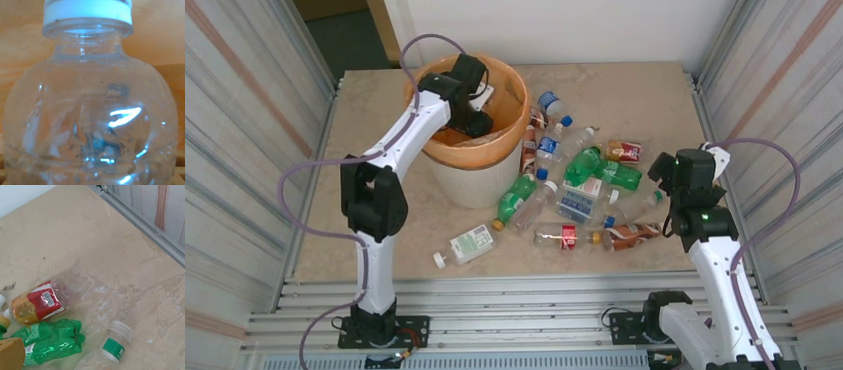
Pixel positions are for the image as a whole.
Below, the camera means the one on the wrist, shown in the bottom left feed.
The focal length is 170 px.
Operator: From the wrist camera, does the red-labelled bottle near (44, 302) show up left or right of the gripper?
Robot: Left.
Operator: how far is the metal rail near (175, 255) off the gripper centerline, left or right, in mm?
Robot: Right: 139 millimetres.
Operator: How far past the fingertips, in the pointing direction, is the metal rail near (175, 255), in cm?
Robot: ~29 centimetres.
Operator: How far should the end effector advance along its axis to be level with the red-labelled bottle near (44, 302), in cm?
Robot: ~17 centimetres.
